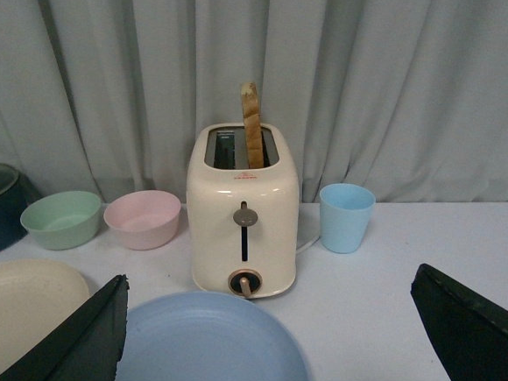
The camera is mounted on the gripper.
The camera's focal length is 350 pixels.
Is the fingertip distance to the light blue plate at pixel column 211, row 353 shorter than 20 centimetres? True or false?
False.
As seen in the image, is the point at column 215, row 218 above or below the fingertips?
Above.
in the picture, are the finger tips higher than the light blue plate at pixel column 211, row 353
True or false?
True.
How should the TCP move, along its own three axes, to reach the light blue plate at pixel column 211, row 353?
Left by 2.6 centimetres / down by 25.4 centimetres / forward by 15.9 centimetres.
